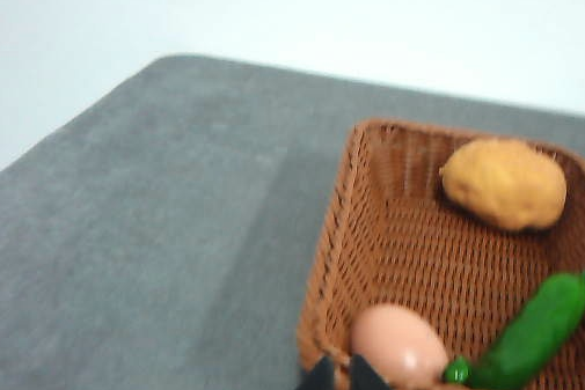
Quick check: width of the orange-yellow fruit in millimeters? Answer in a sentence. The span of the orange-yellow fruit from edge to edge is 94 mm.
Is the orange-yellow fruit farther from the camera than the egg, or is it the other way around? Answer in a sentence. Seen from the camera, of the orange-yellow fruit and the egg the further one is the orange-yellow fruit.
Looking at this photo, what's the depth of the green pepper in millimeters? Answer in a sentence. The camera depth at the green pepper is 287 mm.
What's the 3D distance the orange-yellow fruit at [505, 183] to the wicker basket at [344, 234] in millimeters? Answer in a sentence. The straight-line distance between the orange-yellow fruit and the wicker basket is 147 mm.
